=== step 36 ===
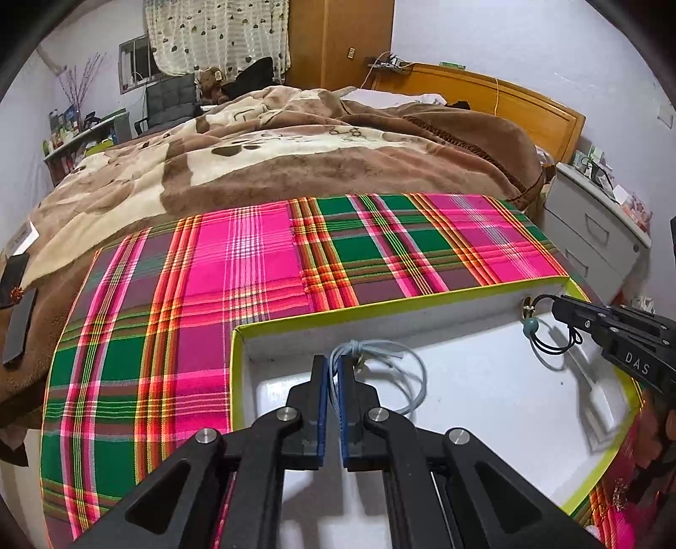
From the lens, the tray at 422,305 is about 0.14 metres away.
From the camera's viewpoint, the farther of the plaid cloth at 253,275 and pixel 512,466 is the plaid cloth at 253,275.
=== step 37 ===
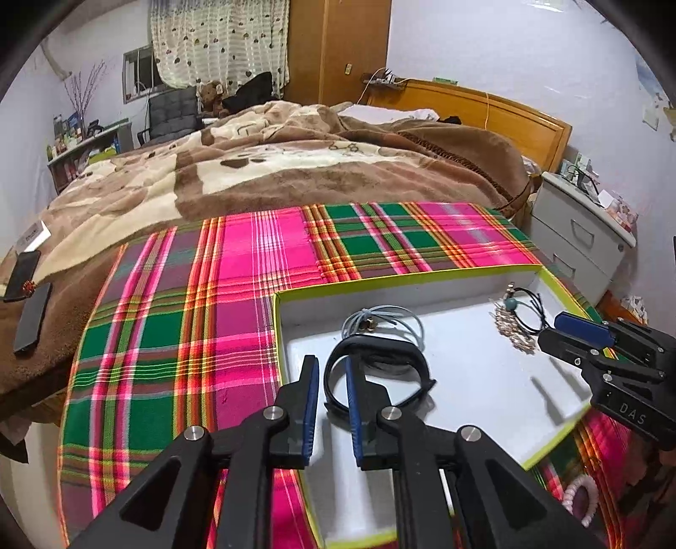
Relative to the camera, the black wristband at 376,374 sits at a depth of 0.16 metres.
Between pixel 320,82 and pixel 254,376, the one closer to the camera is pixel 254,376.
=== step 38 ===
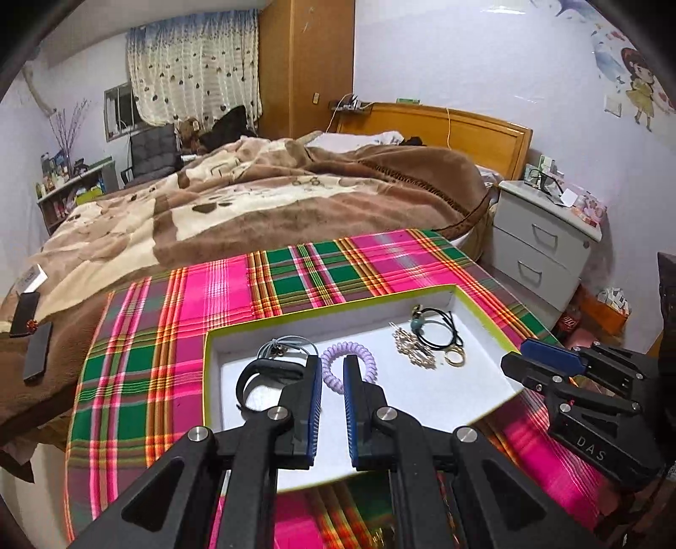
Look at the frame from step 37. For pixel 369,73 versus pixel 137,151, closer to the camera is pixel 137,151.
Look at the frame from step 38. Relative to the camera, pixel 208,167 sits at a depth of 1.03 metres.
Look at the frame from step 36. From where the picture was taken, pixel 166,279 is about 0.19 metres away.
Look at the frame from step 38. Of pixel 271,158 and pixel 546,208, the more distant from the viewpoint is pixel 271,158.
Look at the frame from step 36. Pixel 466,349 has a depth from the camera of 0.15 metres.
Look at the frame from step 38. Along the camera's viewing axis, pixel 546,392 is 0.11 metres out.
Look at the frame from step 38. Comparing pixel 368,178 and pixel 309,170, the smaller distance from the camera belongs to pixel 368,178.
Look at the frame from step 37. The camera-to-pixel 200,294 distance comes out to 0.20 metres.
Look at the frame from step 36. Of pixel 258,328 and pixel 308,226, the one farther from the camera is pixel 308,226.
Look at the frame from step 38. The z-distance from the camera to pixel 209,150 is 1.73 metres.
